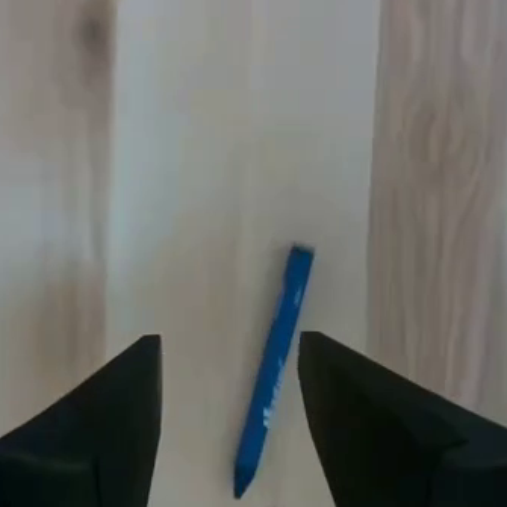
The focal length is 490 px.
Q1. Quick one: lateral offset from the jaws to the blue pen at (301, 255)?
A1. right by 2.9 cm

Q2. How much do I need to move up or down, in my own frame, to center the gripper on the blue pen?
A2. up by 0.5 cm

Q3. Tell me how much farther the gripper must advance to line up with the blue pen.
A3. 5.8 cm

